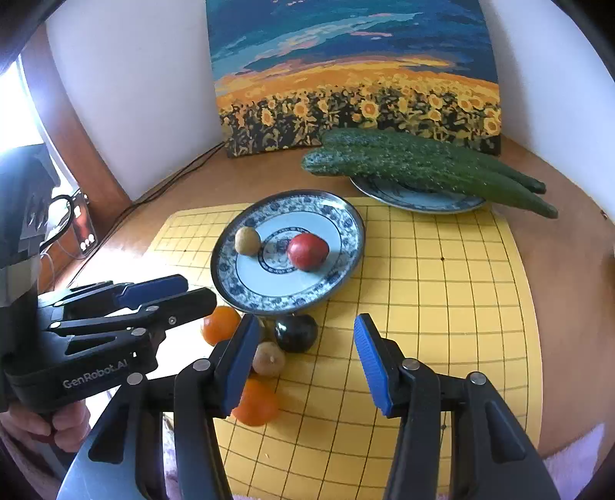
If the wrist camera were aimed at the brown kiwi near (x=248, y=240), which way should it pan to aim at the sunflower painting near (x=357, y=77), left or right? Answer: Right
If you ran a tape measure from the lens to each object, which of the sunflower painting near (x=357, y=77) or the dark plum near (x=296, y=332) would give the smaller reading? Answer: The dark plum
Taking the top-left corner as the origin, which would have the minimum y pixel coordinate, the dark plum near (x=296, y=332) or the sunflower painting near (x=357, y=77)? Answer: The sunflower painting
Would it be incorrect to say the dark plum near (x=296, y=332) sits farther from the lens than the sunflower painting near (x=357, y=77)? Answer: Yes
